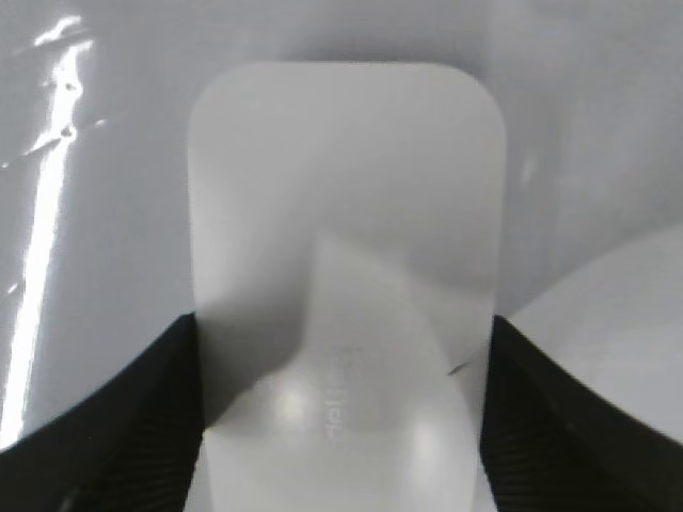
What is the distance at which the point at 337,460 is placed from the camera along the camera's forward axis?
0.12 meters

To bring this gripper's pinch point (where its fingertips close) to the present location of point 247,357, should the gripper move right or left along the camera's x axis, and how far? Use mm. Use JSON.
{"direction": "left", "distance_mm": 20}

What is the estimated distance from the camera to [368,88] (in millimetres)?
103

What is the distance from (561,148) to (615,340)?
0.05m

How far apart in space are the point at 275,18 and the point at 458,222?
2.45 inches

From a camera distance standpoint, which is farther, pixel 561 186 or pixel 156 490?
pixel 561 186

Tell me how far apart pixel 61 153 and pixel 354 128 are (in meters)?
0.08

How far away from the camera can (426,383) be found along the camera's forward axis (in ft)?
0.38

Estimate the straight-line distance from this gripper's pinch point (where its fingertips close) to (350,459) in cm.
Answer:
2.6

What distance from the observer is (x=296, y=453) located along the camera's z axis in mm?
121

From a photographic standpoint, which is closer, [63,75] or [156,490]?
[156,490]

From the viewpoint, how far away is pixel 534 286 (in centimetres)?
13.5

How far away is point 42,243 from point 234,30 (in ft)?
0.27

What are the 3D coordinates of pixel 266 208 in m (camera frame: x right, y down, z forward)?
(-0.016, -0.006, 0.108)

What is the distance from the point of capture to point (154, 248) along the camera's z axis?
14.4 centimetres

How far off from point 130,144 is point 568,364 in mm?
128

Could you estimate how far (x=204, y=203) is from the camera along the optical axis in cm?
10.8

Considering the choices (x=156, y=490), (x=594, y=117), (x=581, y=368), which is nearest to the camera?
(x=156, y=490)

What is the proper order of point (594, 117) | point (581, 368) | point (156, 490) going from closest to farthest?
1. point (156, 490)
2. point (594, 117)
3. point (581, 368)

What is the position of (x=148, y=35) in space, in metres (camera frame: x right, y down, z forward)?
(-0.046, -0.048, 0.125)

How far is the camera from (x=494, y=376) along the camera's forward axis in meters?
0.10

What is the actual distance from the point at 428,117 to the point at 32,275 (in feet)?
0.40

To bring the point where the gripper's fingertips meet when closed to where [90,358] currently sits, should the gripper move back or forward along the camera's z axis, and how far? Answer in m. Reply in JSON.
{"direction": "forward", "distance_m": 0.039}

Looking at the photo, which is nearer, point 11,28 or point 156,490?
point 156,490

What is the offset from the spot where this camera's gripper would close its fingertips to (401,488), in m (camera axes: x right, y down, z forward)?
(0.015, 0.033, 0.002)

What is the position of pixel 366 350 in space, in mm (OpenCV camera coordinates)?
(5, 25, 114)

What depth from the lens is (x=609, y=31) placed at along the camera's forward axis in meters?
0.11
